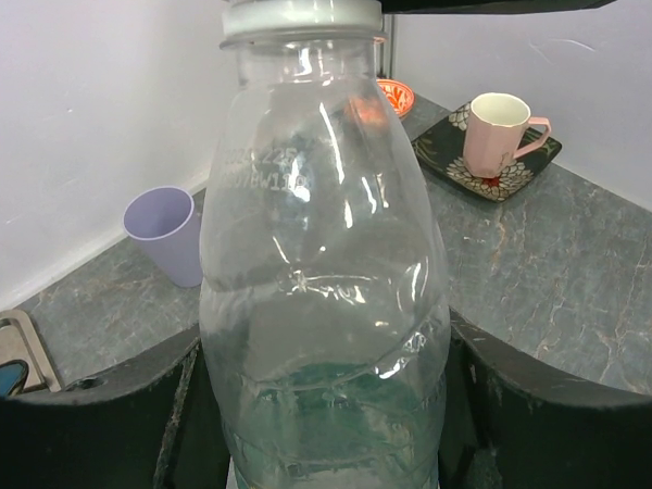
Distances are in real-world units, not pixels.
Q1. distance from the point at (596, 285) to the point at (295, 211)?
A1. Around 0.604 m

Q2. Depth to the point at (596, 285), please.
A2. Around 0.553 m

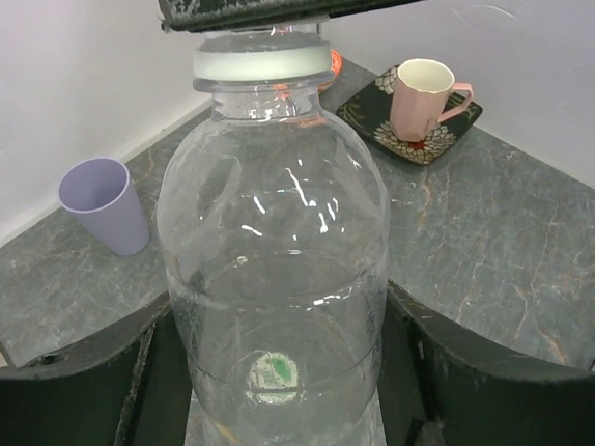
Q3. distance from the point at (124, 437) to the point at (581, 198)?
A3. Around 0.733 m

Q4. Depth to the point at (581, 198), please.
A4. Around 0.629 m

